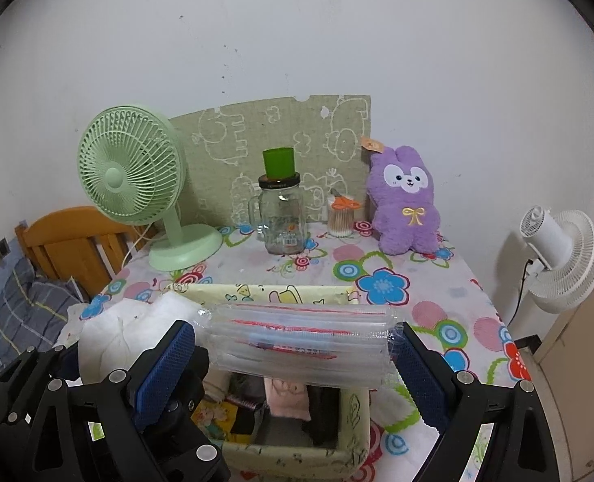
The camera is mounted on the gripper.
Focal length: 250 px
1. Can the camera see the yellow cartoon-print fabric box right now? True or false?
True
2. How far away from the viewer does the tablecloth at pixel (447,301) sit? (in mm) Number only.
312
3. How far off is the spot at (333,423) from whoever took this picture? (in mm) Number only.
161
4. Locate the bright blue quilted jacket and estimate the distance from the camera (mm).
Can't see any bright blue quilted jacket
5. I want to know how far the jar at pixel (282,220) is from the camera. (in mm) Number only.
425
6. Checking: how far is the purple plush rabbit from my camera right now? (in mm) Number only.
411
